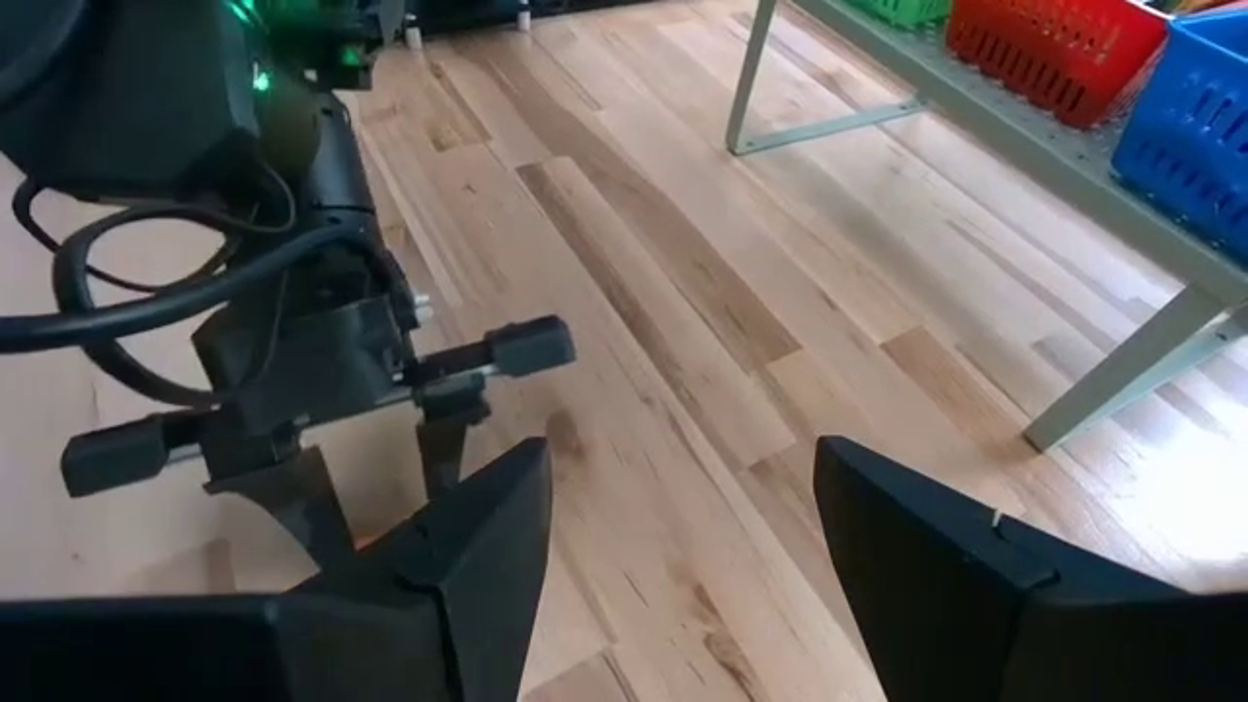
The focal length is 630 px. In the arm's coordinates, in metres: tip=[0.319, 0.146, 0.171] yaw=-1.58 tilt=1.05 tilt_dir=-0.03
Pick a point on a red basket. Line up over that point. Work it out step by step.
Red basket: pixel (1067, 49)
Where the gripper would land: (647, 691)
Offset right in the image: about 0.185 m
Offset up in the image: about 0.230 m
Image right, in the arm's axes = (cos(yaw), sin(yaw)) = (cos(-1.58), sin(-1.58)) = (-0.009, -1.000)
Image up, in the arm's axes = (-sin(yaw), cos(yaw)) = (1.000, -0.009)
Move = offset right * image right + offset up * image up = 0.185 * (-0.009, -1.000) + 0.230 * (1.000, -0.009) = (0.228, -0.187) m
Goal = tip + move = (0.319, 0.146) + (0.228, -0.187) = (0.547, -0.041) m
Length of the move = sqrt(0.228^2 + (-0.187)^2) = 0.295 m
Lined up before the move (within 0.02 m)? 0.295 >= 0.02, so no
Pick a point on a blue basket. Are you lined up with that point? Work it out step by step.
Blue basket: pixel (1180, 156)
Where the gripper would land: (647, 691)
Offset right in the image: about 0.204 m
Offset up in the image: about 0.159 m
Image right, in the arm's axes = (cos(yaw), sin(yaw)) = (cos(-1.58), sin(-1.58)) = (-0.009, -1.000)
Image up, in the arm's axes = (-sin(yaw), cos(yaw)) = (1.000, -0.009)
Move = offset right * image right + offset up * image up = 0.204 * (-0.009, -1.000) + 0.159 * (1.000, -0.009) = (0.157, -0.205) m
Goal = tip + move = (0.319, 0.146) + (0.157, -0.205) = (0.476, -0.059) m
Length of the move = sqrt(0.157^2 + (-0.205)^2) = 0.258 m
Lined up (within 0.02 m)? 0.258 >= 0.02, so no
